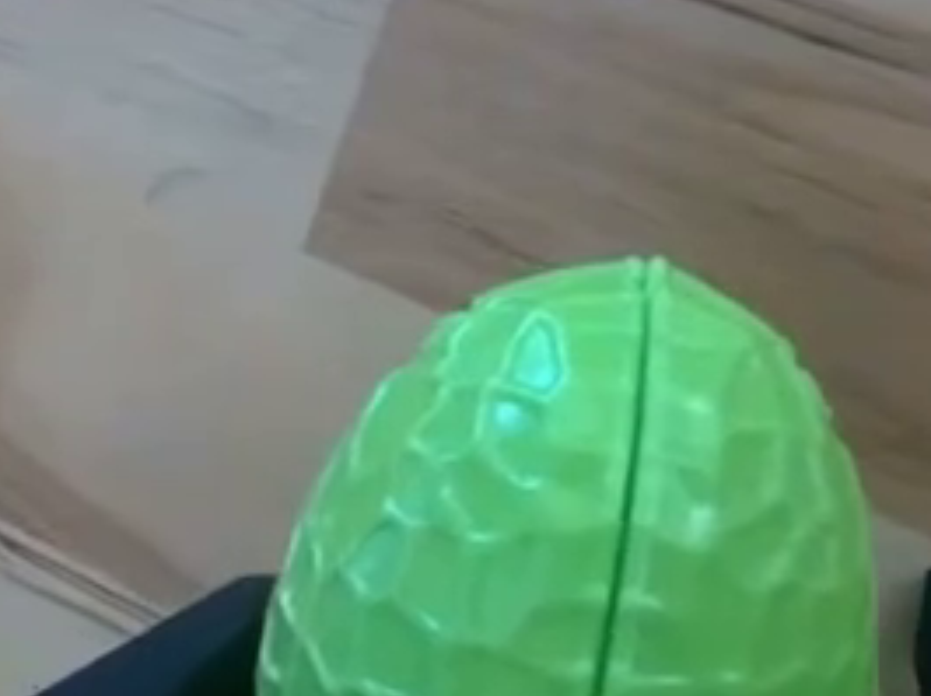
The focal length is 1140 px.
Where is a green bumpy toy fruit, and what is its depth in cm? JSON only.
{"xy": [572, 652], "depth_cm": 7.3}
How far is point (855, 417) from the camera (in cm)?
10.9
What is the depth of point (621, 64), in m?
0.11
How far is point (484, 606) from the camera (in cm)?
7.4
